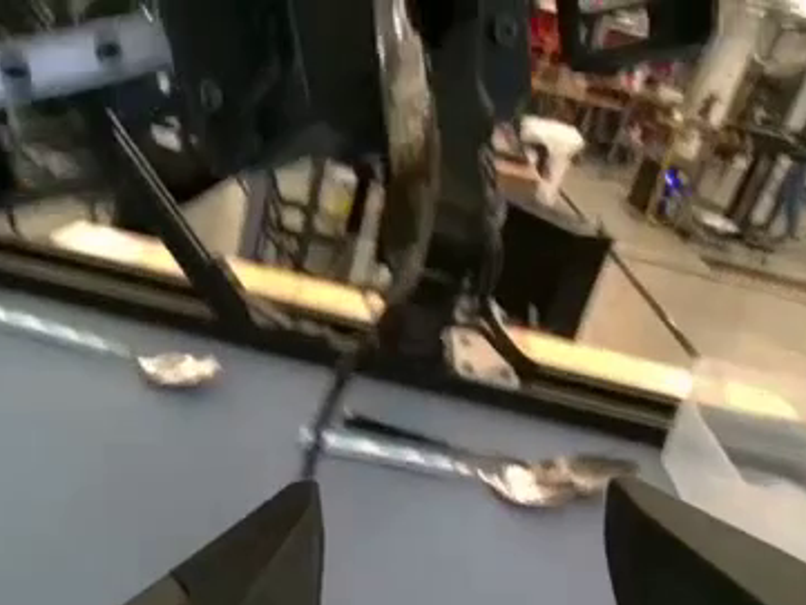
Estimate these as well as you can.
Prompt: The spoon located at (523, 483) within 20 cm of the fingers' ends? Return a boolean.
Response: false

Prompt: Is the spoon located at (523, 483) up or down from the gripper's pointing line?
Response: down

